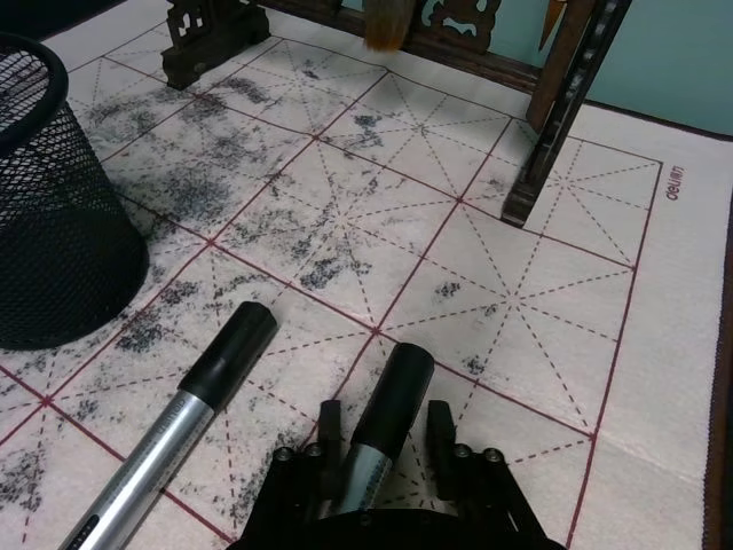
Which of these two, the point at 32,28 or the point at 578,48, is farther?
the point at 32,28

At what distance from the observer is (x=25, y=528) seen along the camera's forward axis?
15.8cm

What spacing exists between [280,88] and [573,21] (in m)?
0.198

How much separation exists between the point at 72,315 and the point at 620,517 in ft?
0.765

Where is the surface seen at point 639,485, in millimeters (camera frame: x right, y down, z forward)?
(104, 79, 169)

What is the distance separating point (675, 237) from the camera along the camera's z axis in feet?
0.810

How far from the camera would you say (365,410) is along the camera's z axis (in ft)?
0.573

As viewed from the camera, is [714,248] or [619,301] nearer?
[619,301]

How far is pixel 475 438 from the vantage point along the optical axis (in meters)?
0.181

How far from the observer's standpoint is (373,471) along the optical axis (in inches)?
6.36

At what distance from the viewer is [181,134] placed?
11.44 inches

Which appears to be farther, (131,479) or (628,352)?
(628,352)

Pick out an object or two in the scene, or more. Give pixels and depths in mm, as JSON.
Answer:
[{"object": "marker", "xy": [395, 389], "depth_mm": 176}]

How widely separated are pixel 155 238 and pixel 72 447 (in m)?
0.108

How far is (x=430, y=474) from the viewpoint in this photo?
0.172 m

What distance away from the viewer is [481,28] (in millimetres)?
238

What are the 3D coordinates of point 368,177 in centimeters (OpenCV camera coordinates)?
(0.0, -6.0, 27.0)

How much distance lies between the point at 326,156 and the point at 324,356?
0.136 metres
